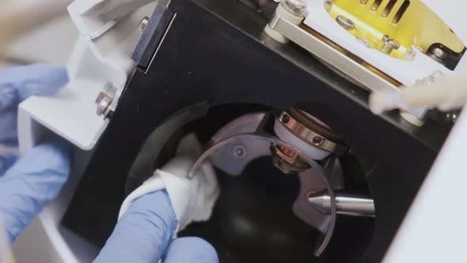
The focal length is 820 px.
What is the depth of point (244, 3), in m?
0.36
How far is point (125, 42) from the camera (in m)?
0.38
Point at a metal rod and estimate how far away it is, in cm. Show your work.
Position in the image: (343, 204)
Edges: (308, 200), (373, 207)
Apparent span = √((373 - 308)² + (207 - 200)²) = 65 px
Real span ≈ 3.0 cm
Depth = focal length · real span / apparent span = 820 · 3.0 / 65 = 37.8 cm
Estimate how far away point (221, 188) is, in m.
0.43
